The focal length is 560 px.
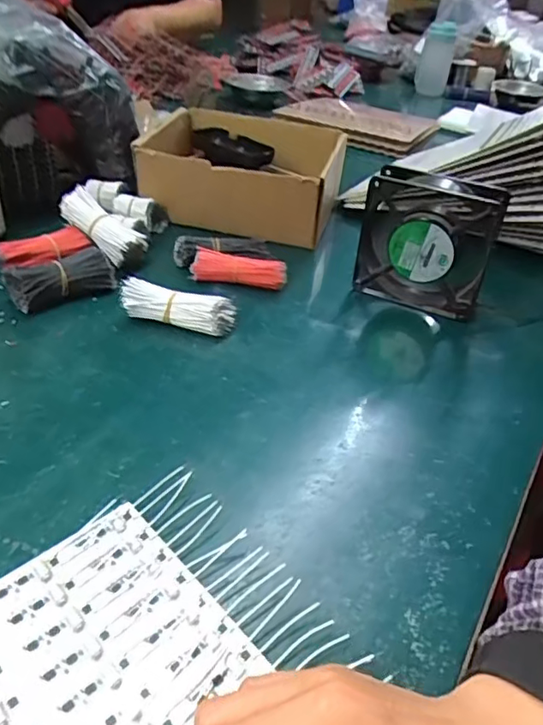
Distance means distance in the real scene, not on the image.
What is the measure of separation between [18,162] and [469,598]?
25.24 inches

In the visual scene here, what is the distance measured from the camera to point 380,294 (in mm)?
570

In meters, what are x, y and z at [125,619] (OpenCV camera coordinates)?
(-0.075, 0.131, 0.288)

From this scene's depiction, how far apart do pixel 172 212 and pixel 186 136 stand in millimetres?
132

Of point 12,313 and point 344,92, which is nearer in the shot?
point 12,313

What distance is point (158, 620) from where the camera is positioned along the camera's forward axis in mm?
289

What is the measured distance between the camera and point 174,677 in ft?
0.88

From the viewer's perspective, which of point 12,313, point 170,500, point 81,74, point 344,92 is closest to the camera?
point 170,500

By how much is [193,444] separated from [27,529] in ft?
0.38

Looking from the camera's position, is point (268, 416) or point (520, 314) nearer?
point (268, 416)

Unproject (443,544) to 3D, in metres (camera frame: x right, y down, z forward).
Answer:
(0.104, 0.110, 0.341)

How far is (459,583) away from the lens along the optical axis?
319 millimetres

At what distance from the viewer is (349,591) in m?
0.31

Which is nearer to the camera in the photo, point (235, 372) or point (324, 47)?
point (235, 372)

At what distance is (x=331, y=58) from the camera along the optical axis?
5.038 feet

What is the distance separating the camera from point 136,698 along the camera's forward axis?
0.26 meters

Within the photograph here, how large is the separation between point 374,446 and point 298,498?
2.89 inches

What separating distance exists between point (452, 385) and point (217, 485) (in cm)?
21.6

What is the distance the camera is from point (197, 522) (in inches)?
13.23

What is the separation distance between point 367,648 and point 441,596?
5.5 centimetres

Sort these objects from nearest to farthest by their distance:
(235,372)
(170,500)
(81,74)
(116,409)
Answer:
(170,500), (116,409), (235,372), (81,74)

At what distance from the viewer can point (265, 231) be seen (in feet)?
2.20

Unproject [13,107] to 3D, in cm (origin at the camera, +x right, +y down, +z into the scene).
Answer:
(-27.4, -27.0, 59.7)
